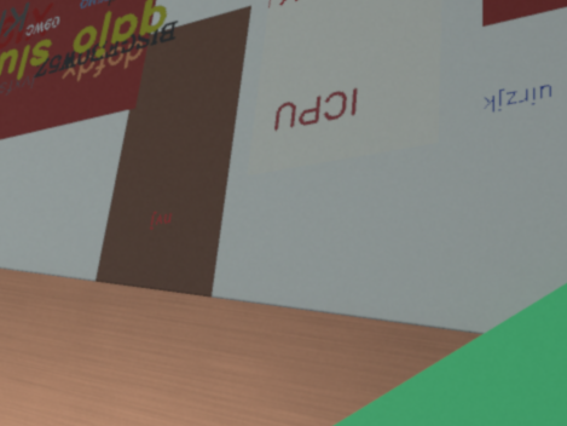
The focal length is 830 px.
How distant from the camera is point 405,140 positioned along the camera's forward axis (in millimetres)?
204

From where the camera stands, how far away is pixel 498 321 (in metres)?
0.174

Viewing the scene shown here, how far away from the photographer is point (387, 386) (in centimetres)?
17.8

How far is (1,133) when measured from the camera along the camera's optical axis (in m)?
0.289

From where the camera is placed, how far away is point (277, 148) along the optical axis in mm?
224

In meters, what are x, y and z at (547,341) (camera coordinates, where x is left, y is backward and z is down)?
(-0.050, -0.155, 0.024)

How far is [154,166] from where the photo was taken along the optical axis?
245 mm

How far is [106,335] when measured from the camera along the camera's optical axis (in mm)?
224

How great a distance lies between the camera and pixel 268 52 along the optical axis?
0.789ft

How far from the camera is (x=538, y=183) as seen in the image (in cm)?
18.2
